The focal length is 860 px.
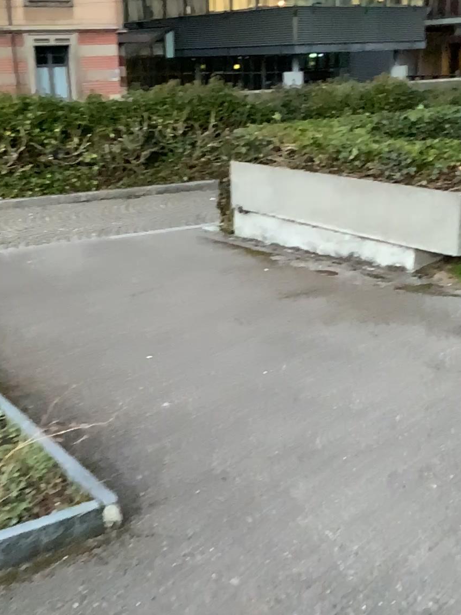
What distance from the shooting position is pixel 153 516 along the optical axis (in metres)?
2.78

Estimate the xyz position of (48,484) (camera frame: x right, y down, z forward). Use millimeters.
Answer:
(-629, 610, 2929)

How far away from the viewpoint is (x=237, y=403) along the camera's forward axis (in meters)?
3.72

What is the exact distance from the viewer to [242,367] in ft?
13.7

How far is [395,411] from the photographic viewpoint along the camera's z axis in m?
3.55

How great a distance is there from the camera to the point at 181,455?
324 cm

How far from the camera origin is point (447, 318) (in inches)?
186

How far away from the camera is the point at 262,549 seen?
2.57 m

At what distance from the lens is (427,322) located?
4.68 meters

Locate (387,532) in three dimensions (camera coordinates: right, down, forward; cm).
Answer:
(48, 69, 264)

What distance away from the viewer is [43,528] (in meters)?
2.55
